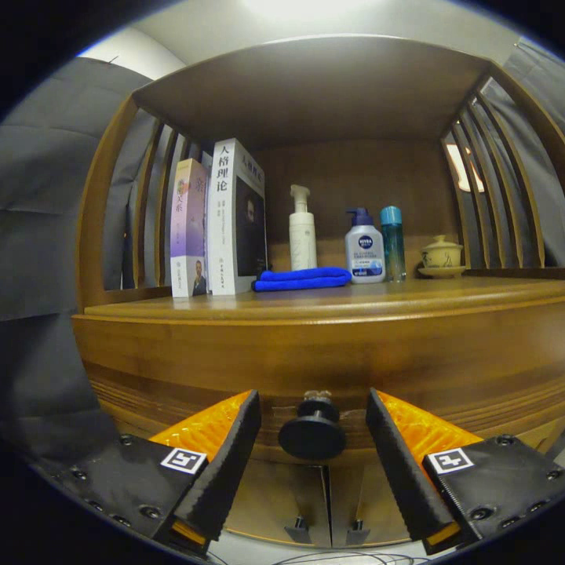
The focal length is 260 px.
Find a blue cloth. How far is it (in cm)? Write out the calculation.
Location: (326, 277)
Endpoints: (253, 282), (351, 275)
Apparent span = sqrt((351 - 253)^2 + (282 - 275)^2) = 98 px
Physical span ≈ 13.6 cm
Depth = focal length * physical span / apparent span = 260 * 13.6 / 98 = 36.1 cm
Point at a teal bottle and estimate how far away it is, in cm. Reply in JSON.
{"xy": [392, 232], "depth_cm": 40.0}
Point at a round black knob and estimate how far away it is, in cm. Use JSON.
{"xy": [311, 436], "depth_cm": 11.7}
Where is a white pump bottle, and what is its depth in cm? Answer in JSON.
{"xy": [301, 218], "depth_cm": 40.1}
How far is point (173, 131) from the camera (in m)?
0.318
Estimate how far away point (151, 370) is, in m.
0.174
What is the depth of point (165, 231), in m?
0.341
